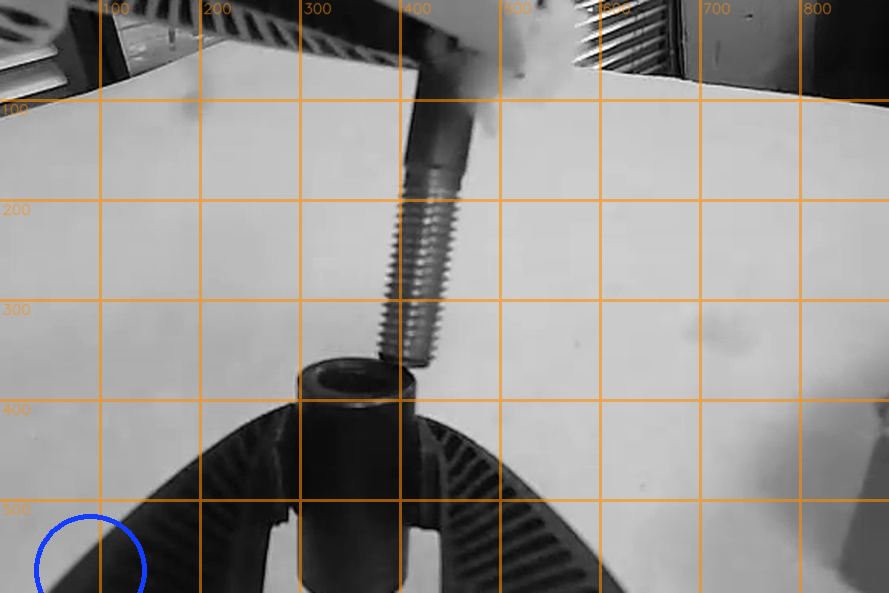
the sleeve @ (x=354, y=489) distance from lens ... 11.4 cm.
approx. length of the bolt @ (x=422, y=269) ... 4.5 cm.
